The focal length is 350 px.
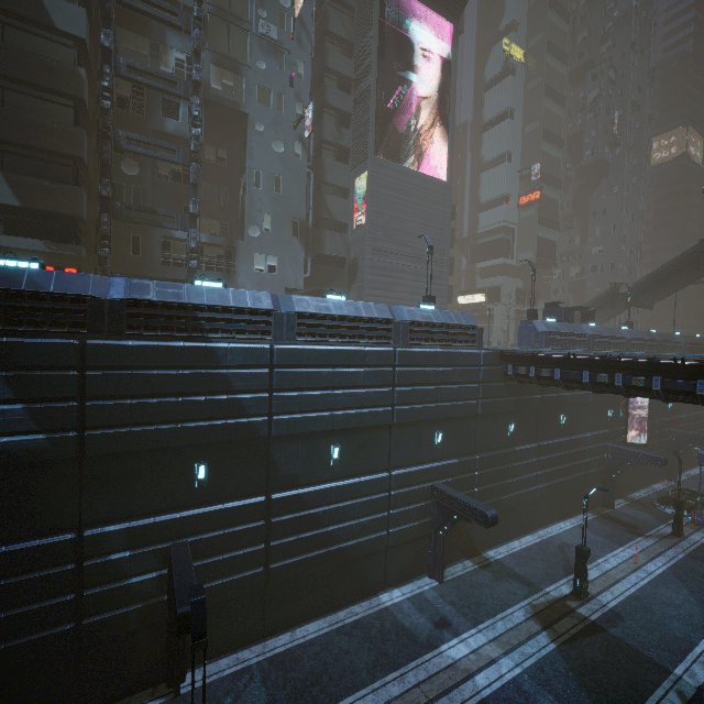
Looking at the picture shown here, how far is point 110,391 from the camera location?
11.2 metres

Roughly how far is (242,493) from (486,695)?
11144mm

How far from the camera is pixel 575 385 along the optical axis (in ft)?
56.7

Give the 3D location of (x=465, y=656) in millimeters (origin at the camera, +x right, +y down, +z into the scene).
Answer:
(4480, 11969, 13852)

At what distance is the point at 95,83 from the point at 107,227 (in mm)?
9134

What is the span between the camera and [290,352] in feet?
46.4

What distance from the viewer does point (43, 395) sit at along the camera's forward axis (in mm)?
10352

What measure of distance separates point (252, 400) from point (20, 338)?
23.1ft

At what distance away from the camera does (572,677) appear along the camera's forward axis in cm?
1309

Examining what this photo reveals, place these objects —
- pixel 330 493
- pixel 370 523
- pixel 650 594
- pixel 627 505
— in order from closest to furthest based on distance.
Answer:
pixel 330 493
pixel 370 523
pixel 650 594
pixel 627 505

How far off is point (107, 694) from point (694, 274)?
5043 cm

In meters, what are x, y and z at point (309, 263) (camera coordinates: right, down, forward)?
(-3.37, -7.04, 28.00)

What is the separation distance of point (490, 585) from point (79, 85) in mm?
33013

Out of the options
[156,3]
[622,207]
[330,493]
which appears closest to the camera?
[330,493]

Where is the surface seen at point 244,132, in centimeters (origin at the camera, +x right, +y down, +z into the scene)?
(-799, -1636, 2623)

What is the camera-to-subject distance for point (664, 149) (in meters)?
72.3

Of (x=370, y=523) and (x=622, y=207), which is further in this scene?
(x=622, y=207)

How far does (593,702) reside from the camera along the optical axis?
39.9ft

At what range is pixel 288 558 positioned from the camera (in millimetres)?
14594

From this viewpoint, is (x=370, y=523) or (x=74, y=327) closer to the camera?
(x=74, y=327)

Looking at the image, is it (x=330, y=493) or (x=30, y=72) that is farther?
(x=30, y=72)

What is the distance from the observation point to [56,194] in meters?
17.7

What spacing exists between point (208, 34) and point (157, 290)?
22.5m
